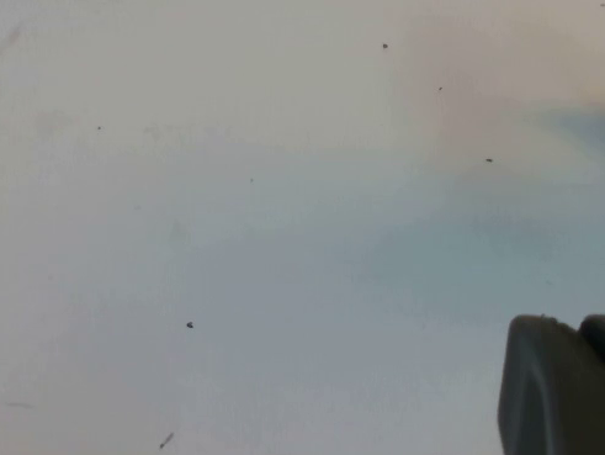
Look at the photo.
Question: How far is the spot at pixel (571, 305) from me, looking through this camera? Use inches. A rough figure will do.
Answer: About 11 inches.

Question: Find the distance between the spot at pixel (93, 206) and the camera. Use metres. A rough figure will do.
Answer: About 0.33 metres.

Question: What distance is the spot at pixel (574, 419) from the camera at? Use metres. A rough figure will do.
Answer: About 0.08 metres.

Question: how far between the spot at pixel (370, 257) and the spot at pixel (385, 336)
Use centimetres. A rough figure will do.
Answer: About 4 centimetres.

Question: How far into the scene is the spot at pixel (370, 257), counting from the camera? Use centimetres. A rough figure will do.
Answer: About 30 centimetres.

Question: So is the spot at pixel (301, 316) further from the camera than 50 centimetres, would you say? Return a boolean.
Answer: False

